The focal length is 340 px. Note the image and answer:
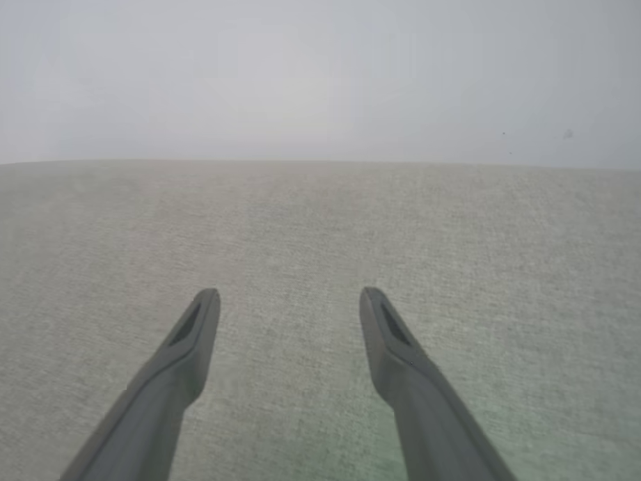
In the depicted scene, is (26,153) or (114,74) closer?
(114,74)

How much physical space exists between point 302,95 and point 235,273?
0.319 meters

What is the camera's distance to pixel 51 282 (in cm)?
21.2

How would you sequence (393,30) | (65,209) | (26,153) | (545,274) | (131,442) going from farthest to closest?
(26,153), (393,30), (65,209), (545,274), (131,442)

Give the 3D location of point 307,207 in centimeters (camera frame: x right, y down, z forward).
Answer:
(-1.0, -2.4, 25.0)

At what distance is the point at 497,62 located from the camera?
38.2 centimetres

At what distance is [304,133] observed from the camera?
47.5 centimetres

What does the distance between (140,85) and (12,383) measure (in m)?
0.444

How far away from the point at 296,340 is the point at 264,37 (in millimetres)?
381

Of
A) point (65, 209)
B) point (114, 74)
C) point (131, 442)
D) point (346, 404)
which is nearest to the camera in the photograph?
point (131, 442)

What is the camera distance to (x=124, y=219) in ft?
0.868

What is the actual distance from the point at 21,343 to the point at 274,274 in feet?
0.502

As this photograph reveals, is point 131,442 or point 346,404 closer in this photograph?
point 131,442

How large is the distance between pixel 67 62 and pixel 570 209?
0.631 metres

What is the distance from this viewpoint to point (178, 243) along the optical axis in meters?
0.231

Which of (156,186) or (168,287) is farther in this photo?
(156,186)

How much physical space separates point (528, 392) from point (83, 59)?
0.620m

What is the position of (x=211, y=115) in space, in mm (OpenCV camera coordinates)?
(-159, -181, 482)

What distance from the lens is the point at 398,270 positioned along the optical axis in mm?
195

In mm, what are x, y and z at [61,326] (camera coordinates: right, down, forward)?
(-151, 51, 183)

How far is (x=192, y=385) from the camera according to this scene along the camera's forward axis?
79 millimetres

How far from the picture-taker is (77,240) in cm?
24.9

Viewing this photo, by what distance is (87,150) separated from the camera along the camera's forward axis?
1.843 feet
